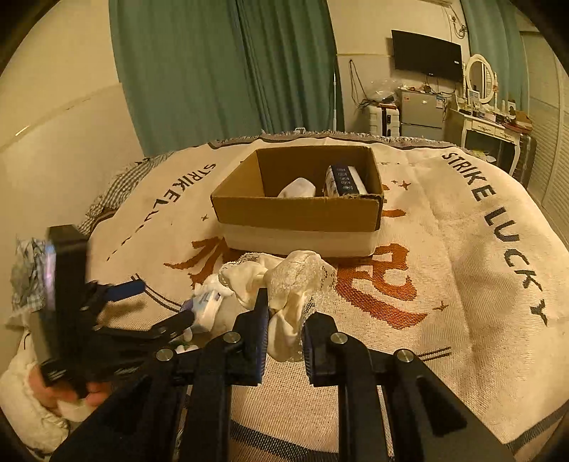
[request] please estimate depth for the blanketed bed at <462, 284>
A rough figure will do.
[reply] roughly 20 centimeters
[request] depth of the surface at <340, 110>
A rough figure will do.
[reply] roughly 187 centimeters
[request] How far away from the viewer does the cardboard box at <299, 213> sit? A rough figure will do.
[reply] roughly 25 centimeters
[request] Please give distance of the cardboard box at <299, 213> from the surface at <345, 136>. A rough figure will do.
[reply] roughly 53 centimeters
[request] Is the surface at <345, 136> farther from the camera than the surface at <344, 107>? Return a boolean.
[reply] false
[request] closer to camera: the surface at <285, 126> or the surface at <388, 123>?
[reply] the surface at <388, 123>
